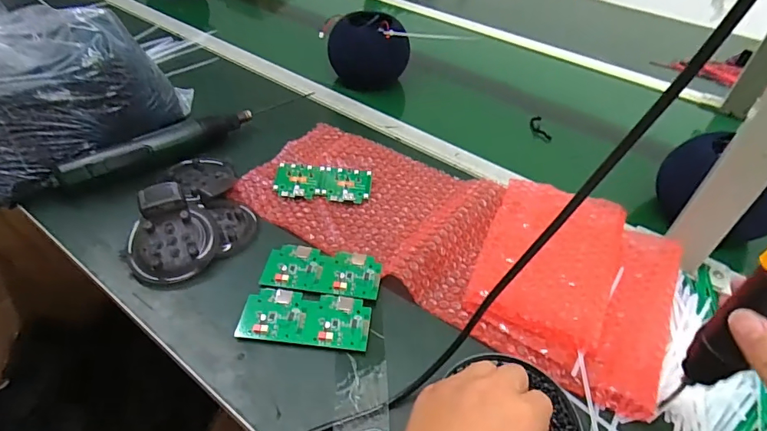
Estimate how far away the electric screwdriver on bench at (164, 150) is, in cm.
56.1
